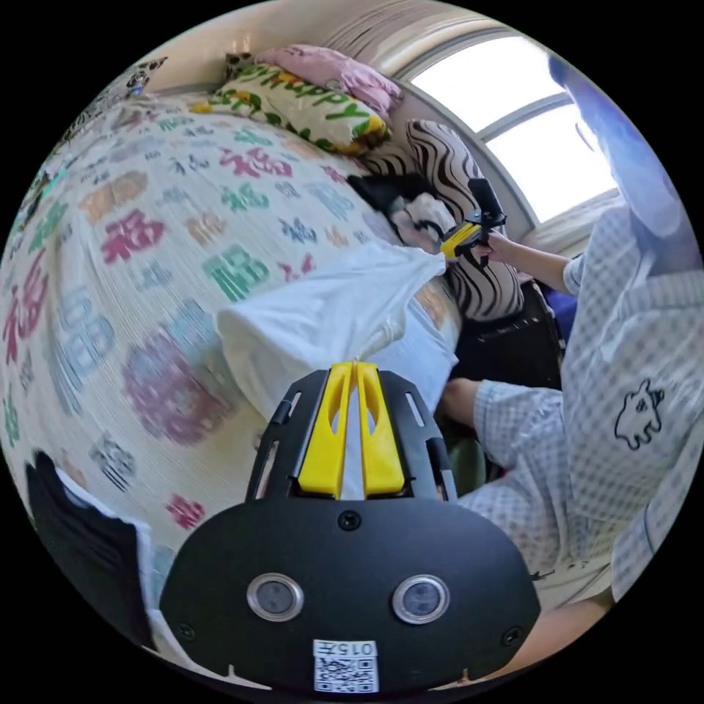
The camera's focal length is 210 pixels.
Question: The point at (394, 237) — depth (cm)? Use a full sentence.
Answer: The range from the camera to the point at (394, 237) is 62.6 centimeters.

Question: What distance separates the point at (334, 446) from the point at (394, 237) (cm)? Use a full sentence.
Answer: Measured in 3D, the distance from the point at (334, 446) to the point at (394, 237) is 72.2 centimeters.

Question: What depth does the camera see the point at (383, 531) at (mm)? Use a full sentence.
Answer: From where the picture was taken, the point at (383, 531) is about 43 millimeters away.

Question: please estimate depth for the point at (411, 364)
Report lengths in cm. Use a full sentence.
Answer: The depth of the point at (411, 364) is 46.2 centimeters.

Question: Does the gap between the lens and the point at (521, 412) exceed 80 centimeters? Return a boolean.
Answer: False

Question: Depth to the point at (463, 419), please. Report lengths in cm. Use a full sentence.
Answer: The estimated depth of the point at (463, 419) from the camera is 58.5 centimeters.

